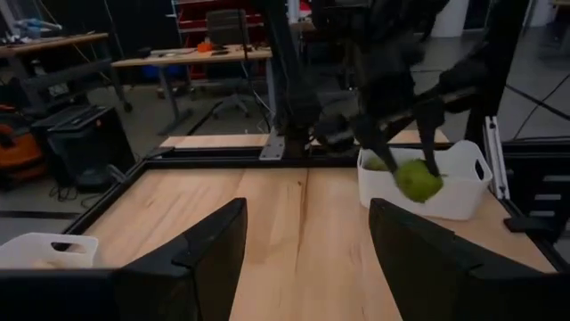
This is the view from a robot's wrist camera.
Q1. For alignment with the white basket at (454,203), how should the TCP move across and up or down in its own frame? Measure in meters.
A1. right 0.247 meters, down 0.154 meters

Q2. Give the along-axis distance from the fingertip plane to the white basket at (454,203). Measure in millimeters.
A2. 298 millimeters

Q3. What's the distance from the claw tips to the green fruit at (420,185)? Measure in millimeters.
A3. 239 millimeters

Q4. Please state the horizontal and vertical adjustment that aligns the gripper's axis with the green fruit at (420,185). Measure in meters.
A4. right 0.132 meters, down 0.072 meters

